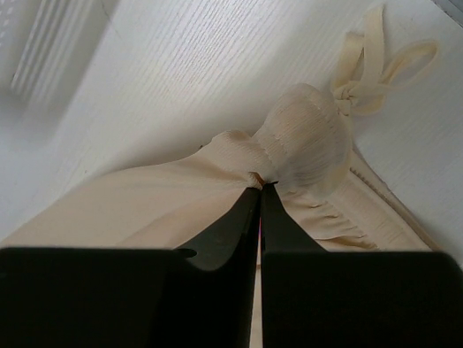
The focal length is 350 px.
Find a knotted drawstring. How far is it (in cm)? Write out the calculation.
Position in the image: (373, 87)
Edges: (346, 37), (400, 88)
Apparent span = √((400 − 346)² + (88 − 37)²) = 74 px
Physical span ≈ 5.4 cm
Distance = focal length × physical span ÷ apparent span = 350 × 5.4 ÷ 74 = 25.5 cm
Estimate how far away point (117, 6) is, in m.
0.259
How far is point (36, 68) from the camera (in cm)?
28.8
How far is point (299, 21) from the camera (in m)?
0.245
